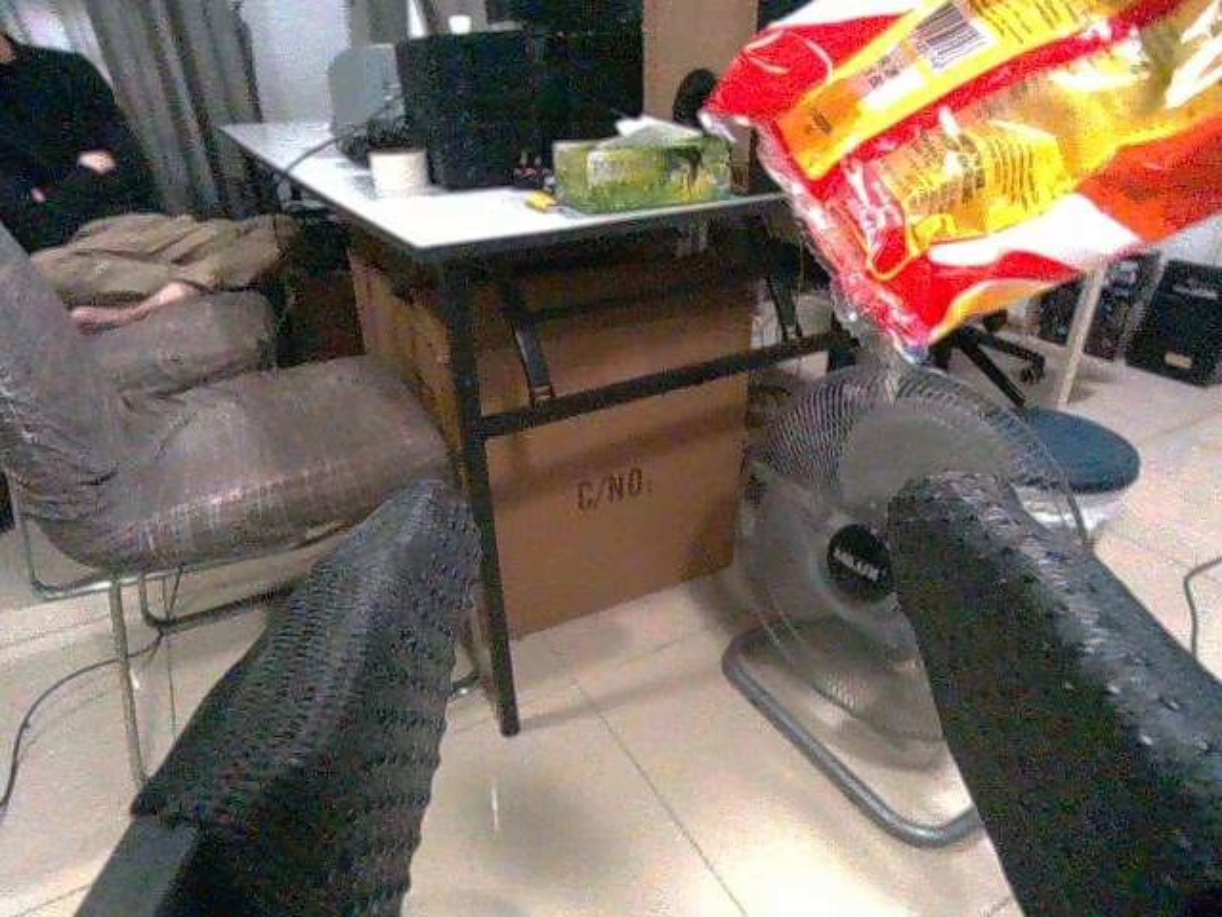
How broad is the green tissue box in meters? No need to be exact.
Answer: The real-world width of the green tissue box is close to 0.07 meters.
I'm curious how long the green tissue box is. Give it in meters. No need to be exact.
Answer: Tip to tip, the green tissue box measures about 0.21 meters.
